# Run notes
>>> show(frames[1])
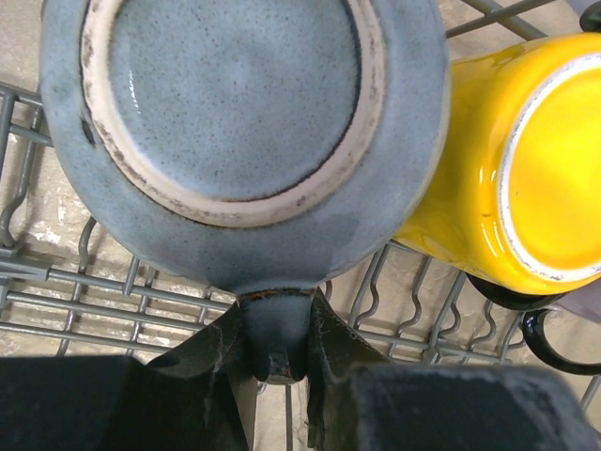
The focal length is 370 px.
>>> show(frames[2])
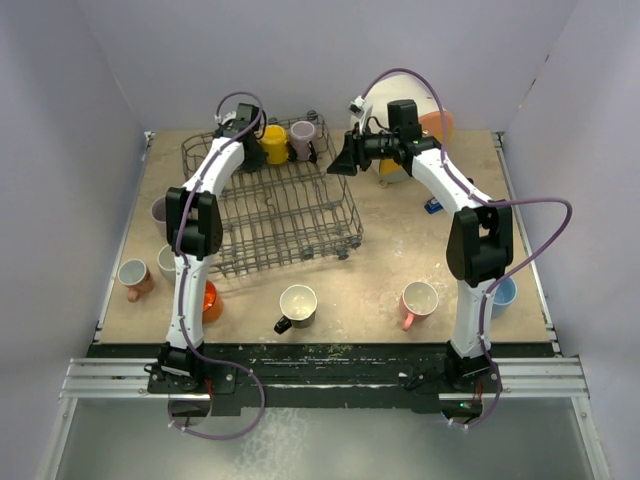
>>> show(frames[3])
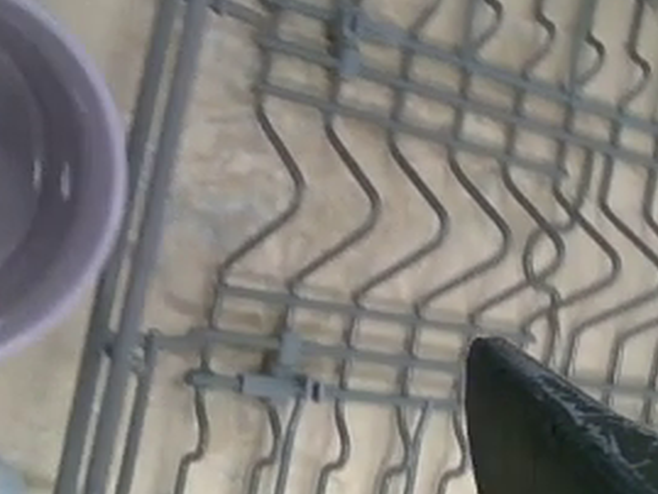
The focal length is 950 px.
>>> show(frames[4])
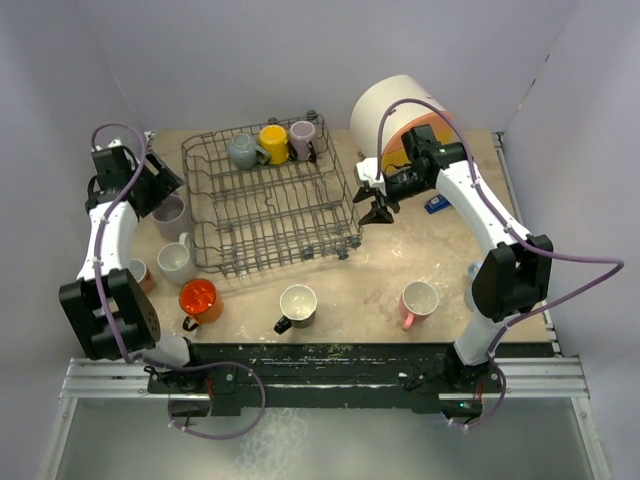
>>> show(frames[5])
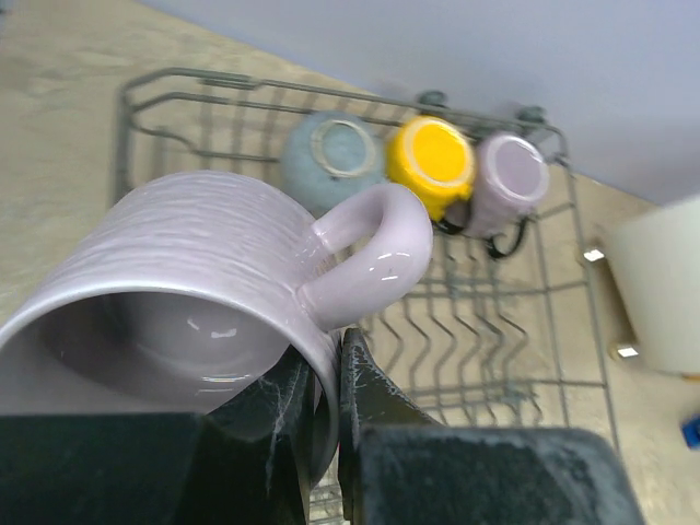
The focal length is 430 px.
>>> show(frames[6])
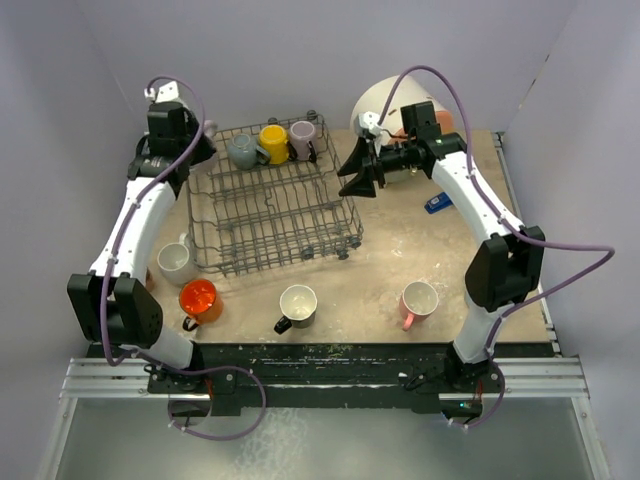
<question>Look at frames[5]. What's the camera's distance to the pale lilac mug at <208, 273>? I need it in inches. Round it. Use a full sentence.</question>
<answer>Measured from the camera, the pale lilac mug at <208, 273> is 4 inches away.</answer>
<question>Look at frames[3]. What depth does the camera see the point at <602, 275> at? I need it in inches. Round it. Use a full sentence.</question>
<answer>The point at <602, 275> sits 17 inches from the camera.</answer>
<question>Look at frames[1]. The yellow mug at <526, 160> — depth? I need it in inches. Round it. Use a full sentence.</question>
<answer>Along the camera's viewing axis, the yellow mug at <526, 160> is 4 inches out.</answer>
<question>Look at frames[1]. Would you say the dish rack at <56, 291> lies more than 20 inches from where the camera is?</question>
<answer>No</answer>
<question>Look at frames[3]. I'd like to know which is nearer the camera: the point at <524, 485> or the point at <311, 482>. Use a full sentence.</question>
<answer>Looking at the point at <524, 485> and the point at <311, 482>, what sits nearer the lens is the point at <524, 485>.</answer>
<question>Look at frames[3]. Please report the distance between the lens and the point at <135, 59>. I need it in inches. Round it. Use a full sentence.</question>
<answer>The camera sees the point at <135, 59> at a depth of 12 inches.</answer>
